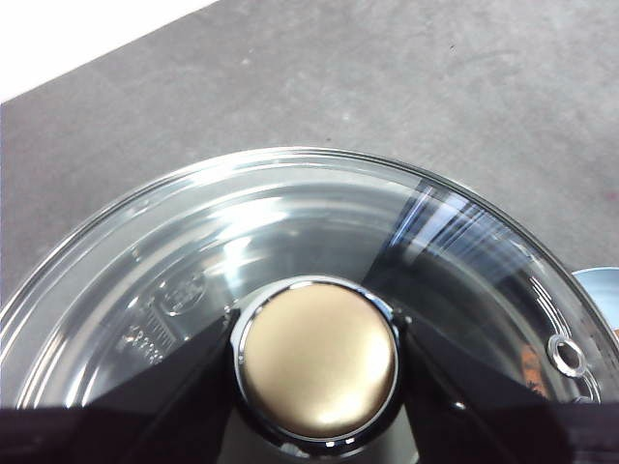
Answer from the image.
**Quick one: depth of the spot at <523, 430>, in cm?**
about 6.3 cm

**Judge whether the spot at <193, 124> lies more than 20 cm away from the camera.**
yes

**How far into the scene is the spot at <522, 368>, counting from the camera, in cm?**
about 15.0 cm

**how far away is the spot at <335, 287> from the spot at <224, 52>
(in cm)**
about 48.5 cm

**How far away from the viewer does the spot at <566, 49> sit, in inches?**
about 21.0 in

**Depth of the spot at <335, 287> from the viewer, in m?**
about 0.111 m

